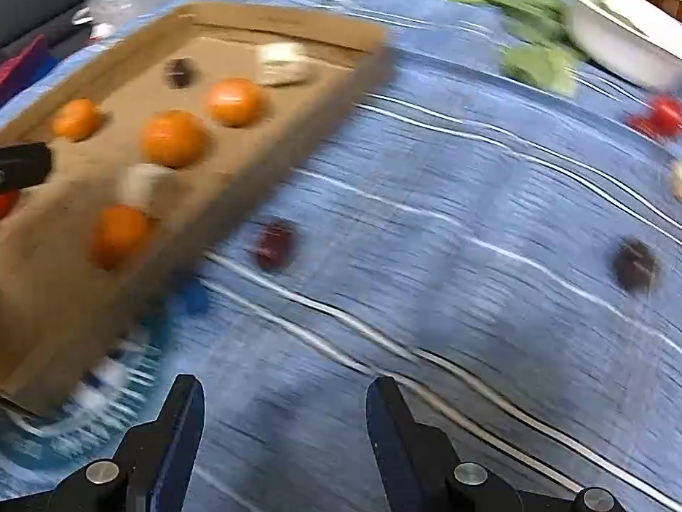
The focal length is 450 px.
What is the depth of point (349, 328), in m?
0.183
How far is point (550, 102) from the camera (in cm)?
24.4
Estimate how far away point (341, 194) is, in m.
0.229
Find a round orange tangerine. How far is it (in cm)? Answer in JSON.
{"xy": [234, 97], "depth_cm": 25.3}
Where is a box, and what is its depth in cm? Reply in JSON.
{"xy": [36, 314], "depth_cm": 21.1}
